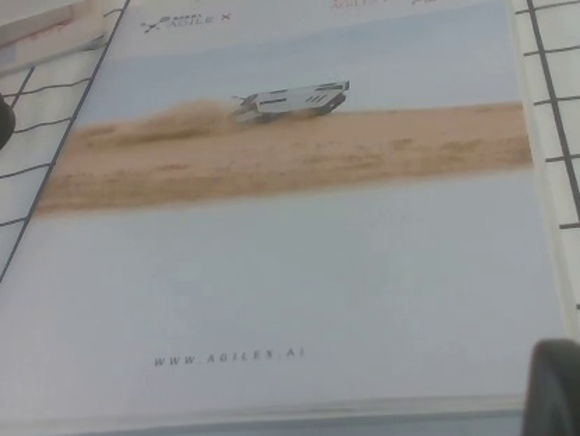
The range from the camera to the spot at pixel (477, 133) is 34.9 centimeters.
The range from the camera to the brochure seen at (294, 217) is 34.4 centimeters.
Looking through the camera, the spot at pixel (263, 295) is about 31.3 centimeters away.
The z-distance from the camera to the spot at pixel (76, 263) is 35.4 centimeters.
